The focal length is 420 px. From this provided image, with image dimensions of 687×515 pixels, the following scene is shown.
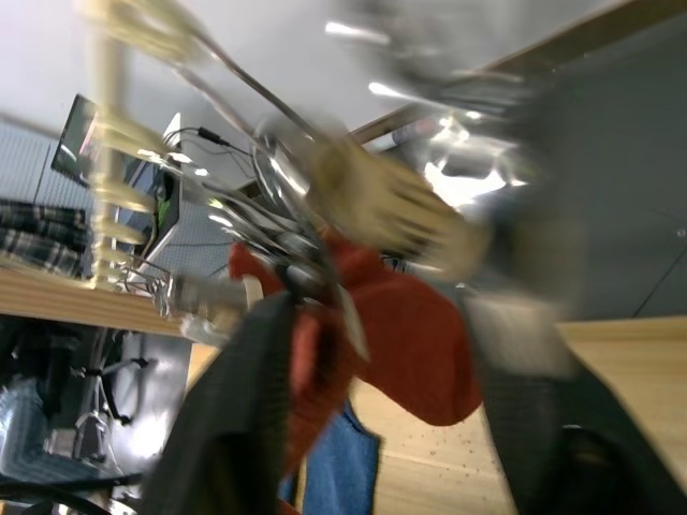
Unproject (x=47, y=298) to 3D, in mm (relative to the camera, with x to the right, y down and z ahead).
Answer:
(-337, 52, 469)

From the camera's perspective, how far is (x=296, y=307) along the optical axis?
9.7cm

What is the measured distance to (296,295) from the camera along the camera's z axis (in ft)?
0.32

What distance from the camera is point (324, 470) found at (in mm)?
391

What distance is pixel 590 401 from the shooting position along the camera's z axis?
0.218 feet

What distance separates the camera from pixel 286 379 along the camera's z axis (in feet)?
0.27

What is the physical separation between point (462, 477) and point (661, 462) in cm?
26.6

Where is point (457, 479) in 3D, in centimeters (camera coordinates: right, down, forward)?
(8.1, 16.0, 29.4)

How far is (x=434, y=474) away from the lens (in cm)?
30.9

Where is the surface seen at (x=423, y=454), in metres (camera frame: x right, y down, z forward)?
(0.061, 0.155, 0.320)

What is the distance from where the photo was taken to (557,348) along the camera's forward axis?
0.242ft

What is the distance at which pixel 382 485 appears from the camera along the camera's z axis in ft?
1.12

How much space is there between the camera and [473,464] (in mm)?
288
